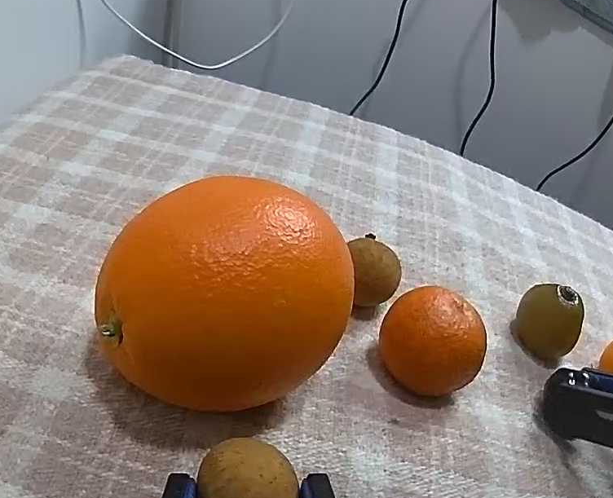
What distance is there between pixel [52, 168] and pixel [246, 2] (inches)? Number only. 14
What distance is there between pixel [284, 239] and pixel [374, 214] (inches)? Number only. 5
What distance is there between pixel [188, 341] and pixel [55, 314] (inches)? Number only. 3
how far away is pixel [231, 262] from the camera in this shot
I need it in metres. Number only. 0.11
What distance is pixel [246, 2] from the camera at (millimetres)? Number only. 474
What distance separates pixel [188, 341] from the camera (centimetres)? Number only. 11
